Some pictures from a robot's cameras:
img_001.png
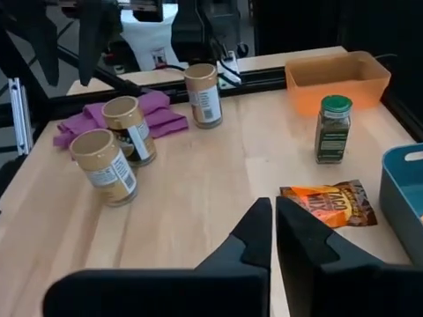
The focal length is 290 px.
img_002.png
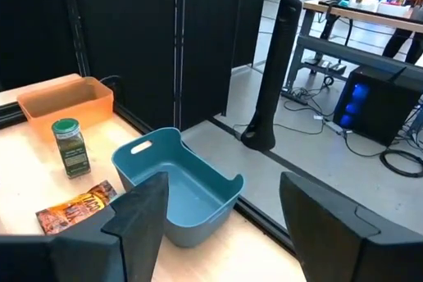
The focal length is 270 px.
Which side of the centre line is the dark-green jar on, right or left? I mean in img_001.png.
right
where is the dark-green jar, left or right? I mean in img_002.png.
left
